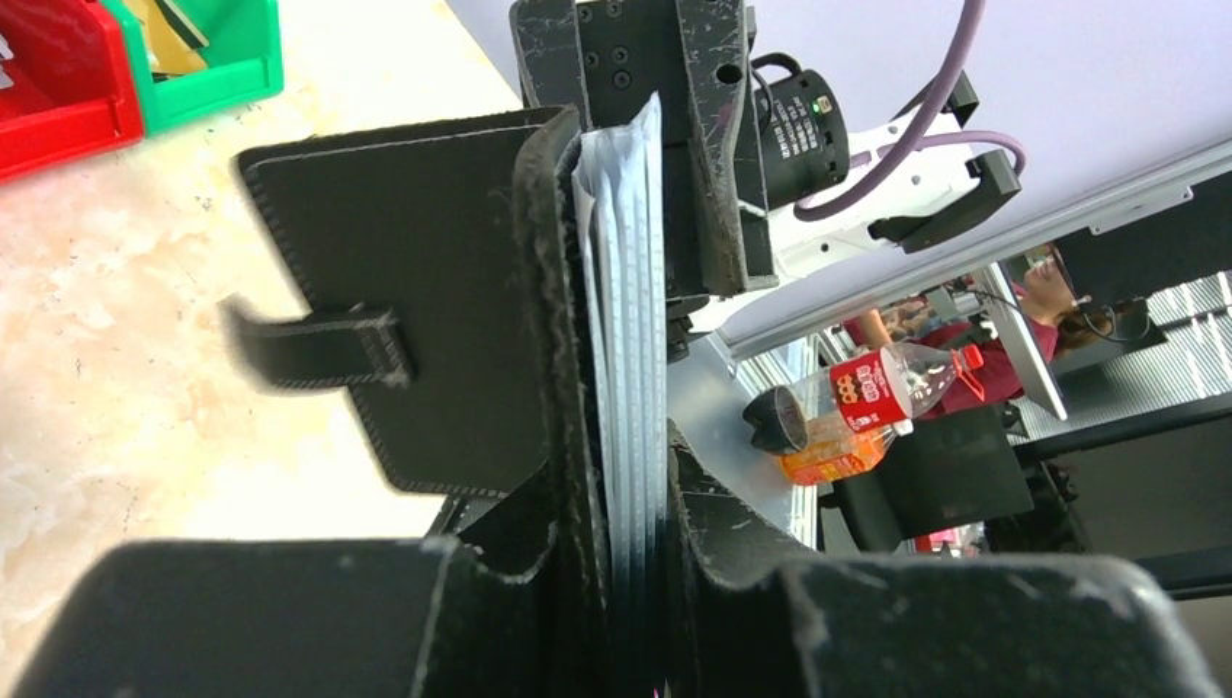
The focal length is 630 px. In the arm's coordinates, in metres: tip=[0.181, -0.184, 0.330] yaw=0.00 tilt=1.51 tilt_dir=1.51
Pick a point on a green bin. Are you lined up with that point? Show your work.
Green bin: at (237, 76)
Where the gripper would land if it went straight down: (171, 623)
Gap right in the picture ~ -0.101 m (as if seen from straight overhead; perspective puts the point's pixel right of the landing spot)
Gap up in the picture ~ 0.334 m
Picture right, in the arm's axes = (cos(yaw), sin(yaw)) = (cos(0.00), sin(0.00)) = (1.000, 0.000)
Picture up, in the arm's axes = (-sin(yaw), cos(yaw)) = (0.000, 1.000)
Move = gap right * picture right + gap up * picture up = -0.101 * (1.000, 0.000) + 0.334 * (0.000, 1.000) = (-0.101, 0.334) m
New position = tip + move = (0.181, -0.184) + (-0.101, 0.334) = (0.080, 0.150) m
Length of the move = sqrt((-0.101)**2 + 0.334**2) = 0.349 m
Lined up (within 0.02 m)? 0.349 >= 0.02, so no
